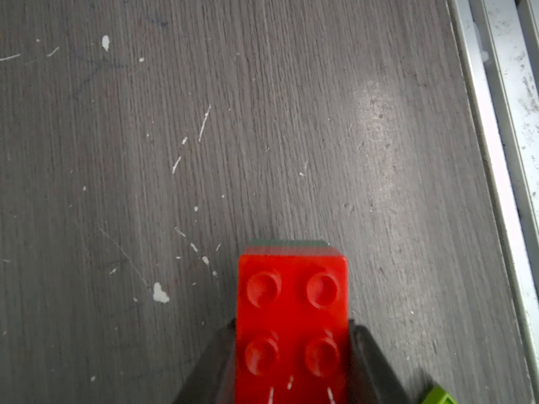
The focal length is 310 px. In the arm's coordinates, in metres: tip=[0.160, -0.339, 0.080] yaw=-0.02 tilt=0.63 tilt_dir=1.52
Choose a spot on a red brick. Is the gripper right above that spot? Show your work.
Red brick: pixel (289, 288)
Spot straight below the gripper: (285, 346)
Offset right in the picture ~ 0.001 m
Offset up in the picture ~ 0.020 m
Picture right, in the arm's axes = (cos(yaw), sin(yaw)) = (cos(-0.02), sin(-0.02)) = (1.000, -0.020)
Picture up, in the arm's axes = (-sin(yaw), cos(yaw)) = (0.020, 1.000)
Move = offset right * picture right + offset up * picture up = 0.001 * (1.000, -0.020) + 0.020 * (0.020, 1.000) = (0.001, 0.020) m
Target = tip + move = (0.160, -0.339) + (0.001, 0.020) = (0.161, -0.319) m
Length of the move = sqrt(0.001**2 + 0.020**2) = 0.02002 m
Lined up (within 0.02 m)? 0.02002 >= 0.02, so no
